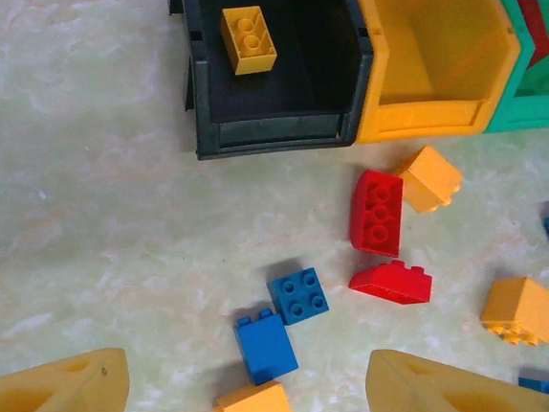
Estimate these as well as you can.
Across the image, toward the black rectangular plastic bin seen at [296, 116], which way does the yellow-orange lego seen at [516, 312] need to go? Left or right?
Answer: left
Horizontally speaking, does the yellow brick seen at [432, 179] need to move left or right to be in the middle of the image?
Answer: left
With the black rectangular plastic bin seen at [296, 116] as the fixed target, is the yellow brick seen at [432, 179] moved down or up in the image?
Answer: up
On screen, relative to the yellow-orange lego seen at [516, 312], is the black rectangular plastic bin seen at [296, 116] up or down?
Answer: up
